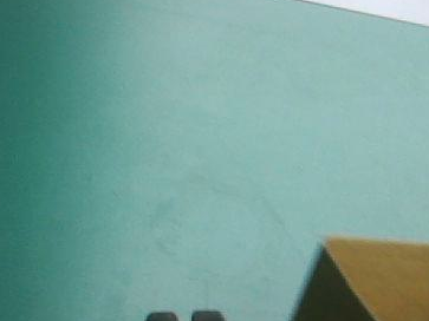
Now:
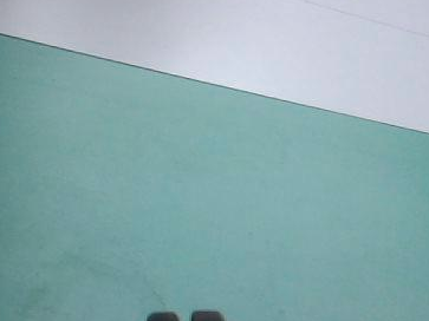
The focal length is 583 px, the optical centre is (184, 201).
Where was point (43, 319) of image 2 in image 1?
[169, 230]
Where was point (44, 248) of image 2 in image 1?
[170, 167]
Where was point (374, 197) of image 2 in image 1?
out of view
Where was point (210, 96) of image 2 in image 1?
[337, 21]
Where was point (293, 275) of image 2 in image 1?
[419, 204]
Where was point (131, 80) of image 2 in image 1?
[255, 6]
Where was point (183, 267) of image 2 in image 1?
[303, 190]
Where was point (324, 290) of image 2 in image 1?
out of view
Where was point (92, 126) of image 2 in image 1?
[216, 53]
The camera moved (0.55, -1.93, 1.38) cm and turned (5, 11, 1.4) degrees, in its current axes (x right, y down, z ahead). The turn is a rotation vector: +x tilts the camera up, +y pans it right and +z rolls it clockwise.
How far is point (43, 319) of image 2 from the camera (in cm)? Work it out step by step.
Match in image 1: (169, 230)
Lens distortion: small
With the camera's turn undone = (169, 230) rotated by (-5, -11, -1.4) degrees = (56, 285)
Disparity in y = 285 - 319 = -34 px
Pixels from centre = 285 - 201 = 84 px
Depth = (focal length × move down - pixels from centre × move ahead) / disparity = (583 × (-1.93) - 84 × 1.38) / (-34) = (-1125.19 - 115.92) / (-34) = -1241.11 / (-34) = 36.5 cm
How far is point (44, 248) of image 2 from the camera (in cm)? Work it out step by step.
Match in image 1: (170, 167)
Lens distortion: small
With the camera's turn undone = (170, 167) rotated by (-5, -11, -1.4) degrees = (56, 220)
Disparity in y = 220 - 248 = -28 px
Pixels from centre = 220 - 201 = 19 px
Depth = (focal length × move down - pixels from centre × move ahead) / disparity = (583 × (-1.93) - 19 × 1.38) / (-28) = (-1125.19 - 26.22) / (-28) = -1151.41 / (-28) = 41.1 cm
